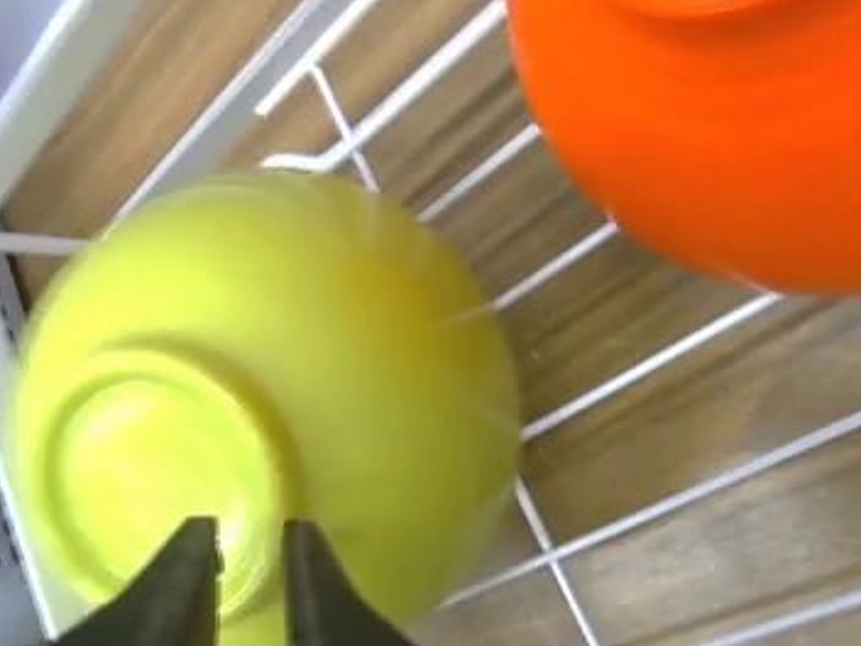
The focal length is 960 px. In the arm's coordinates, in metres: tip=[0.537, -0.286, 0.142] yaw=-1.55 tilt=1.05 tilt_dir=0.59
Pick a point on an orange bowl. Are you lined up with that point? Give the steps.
Orange bowl: pixel (791, 28)
Going straight down, the gripper lands at: (374, 518)
Offset right in the image ≈ 0.067 m
Offset up in the image ≈ 0.070 m
Image right, in the arm's axes = (cos(yaw), sin(yaw)) = (cos(-1.55), sin(-1.55)) = (0.021, -1.000)
Image up, in the arm's axes = (-sin(yaw), cos(yaw)) = (1.000, 0.021)
Move = offset right × image right + offset up × image up = 0.067 × (0.021, -1.000) + 0.070 × (1.000, 0.021) = (0.071, -0.066) m
New position = tip + move = (0.537, -0.286) + (0.071, -0.066) = (0.608, -0.352) m
Distance to move = √(0.071² + (-0.066)²) = 0.097 m
Lined up (within 0.02 m)? 0.097 ≥ 0.02, so no
